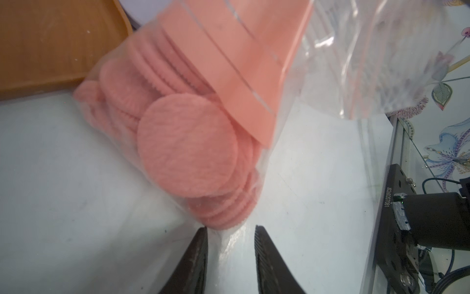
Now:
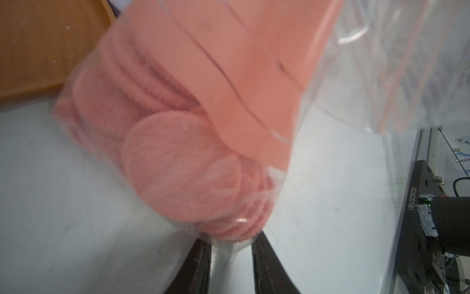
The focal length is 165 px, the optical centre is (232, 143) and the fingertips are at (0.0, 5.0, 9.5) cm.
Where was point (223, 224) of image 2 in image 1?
[217, 205]
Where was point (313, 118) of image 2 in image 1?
[299, 117]
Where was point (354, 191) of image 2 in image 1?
[337, 189]
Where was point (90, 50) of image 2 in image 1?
[114, 48]
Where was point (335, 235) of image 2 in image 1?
[320, 225]
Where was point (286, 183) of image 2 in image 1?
[276, 176]
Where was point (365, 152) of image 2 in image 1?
[346, 156]
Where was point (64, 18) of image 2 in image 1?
[86, 23]
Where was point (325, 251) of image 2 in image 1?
[311, 239]
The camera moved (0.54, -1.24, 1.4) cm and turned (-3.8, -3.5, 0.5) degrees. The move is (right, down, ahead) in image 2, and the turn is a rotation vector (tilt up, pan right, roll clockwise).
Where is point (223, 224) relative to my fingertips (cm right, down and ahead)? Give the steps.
In image 1: (217, 205)
Lens distortion: small
With the camera's turn undone = (217, 205) rotated by (3.8, 3.5, -0.5) degrees = (228, 193)
Parallax in y = 193 - 224 = -31 px
Pixels from centre = 193 - 143 = 50 px
Depth = (focal length · move down - pixels from centre · move ahead) / parallax = (165 · (-1.24) - 50 · 1.4) / (-31) = (-204.6 - 70) / (-31) = -274.6 / (-31) = 8.9 cm
Right of the camera ≈ -0.5 cm
Down from the camera ≈ 4.1 cm
From the fingertips = (right, down, depth) - fingertips = (-0.5, 4.1, 8.9) - (0.0, 5.0, 9.5) = (-0.5, -0.9, -0.6) cm
Between the fingers? maybe
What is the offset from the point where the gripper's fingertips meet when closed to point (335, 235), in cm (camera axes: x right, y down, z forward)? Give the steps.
In image 1: (320, 225)
Lens distortion: small
With the camera's turn undone = (320, 225) rotated by (3.8, 3.5, -0.5) degrees = (331, 214)
Parallax in y = 214 - 235 = -21 px
Pixels from centre = 214 - 143 = 71 px
Depth = (focal length · move down - pixels from centre · move ahead) / parallax = (165 · (-1.24) - 71 · 1.4) / (-21) = (-204.6 - 99.4) / (-21) = -304 / (-21) = 14.5 cm
Right of the camera ≈ 9.0 cm
Down from the camera ≈ 7.6 cm
From the fingertips = (right, down, depth) - fingertips = (9.0, 7.6, 14.5) - (0.0, 5.0, 9.5) = (9.0, 2.6, 5.0) cm
Between the fingers? no
